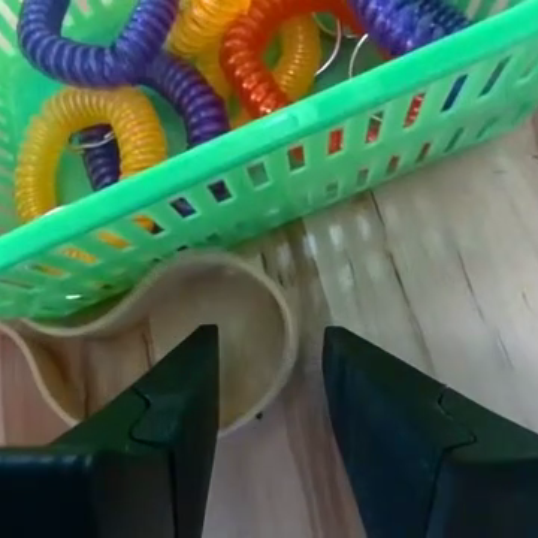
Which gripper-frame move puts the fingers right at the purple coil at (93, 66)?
4.0 cm left, 6.2 cm up, 1.6 cm forward
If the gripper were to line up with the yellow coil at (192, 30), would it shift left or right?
left
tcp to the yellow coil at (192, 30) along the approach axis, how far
2.6 cm
